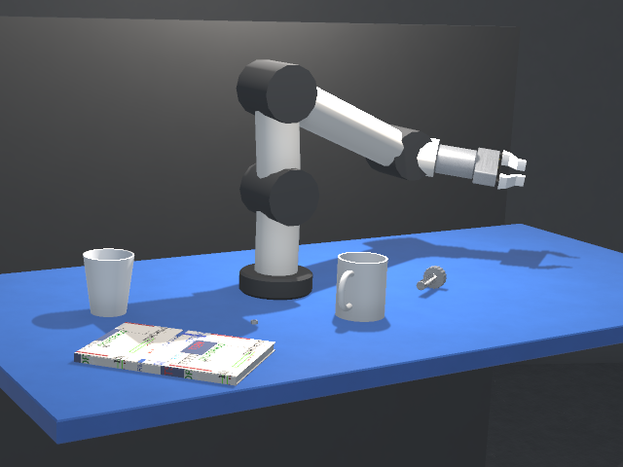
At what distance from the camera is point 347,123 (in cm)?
200.7

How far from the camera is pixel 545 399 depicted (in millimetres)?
4239

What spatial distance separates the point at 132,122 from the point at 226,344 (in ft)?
2.15

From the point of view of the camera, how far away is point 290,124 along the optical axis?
1876mm

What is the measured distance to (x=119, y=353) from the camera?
157.4 cm

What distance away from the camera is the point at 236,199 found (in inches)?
90.09

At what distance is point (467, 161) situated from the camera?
7.171 ft

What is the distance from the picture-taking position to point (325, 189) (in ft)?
7.86

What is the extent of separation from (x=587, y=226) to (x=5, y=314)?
3167 millimetres

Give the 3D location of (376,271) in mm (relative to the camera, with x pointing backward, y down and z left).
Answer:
(-1801, 59, -99)

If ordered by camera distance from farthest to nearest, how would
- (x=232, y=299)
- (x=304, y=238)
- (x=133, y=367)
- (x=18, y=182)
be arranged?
1. (x=304, y=238)
2. (x=18, y=182)
3. (x=232, y=299)
4. (x=133, y=367)

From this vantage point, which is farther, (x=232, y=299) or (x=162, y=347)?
(x=232, y=299)

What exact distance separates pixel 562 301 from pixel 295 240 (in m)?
0.46

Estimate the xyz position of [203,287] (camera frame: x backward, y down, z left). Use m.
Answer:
(-1.969, 0.090, 0.180)

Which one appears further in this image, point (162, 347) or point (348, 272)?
point (348, 272)

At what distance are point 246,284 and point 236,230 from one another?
0.39 m

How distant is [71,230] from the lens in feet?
6.95
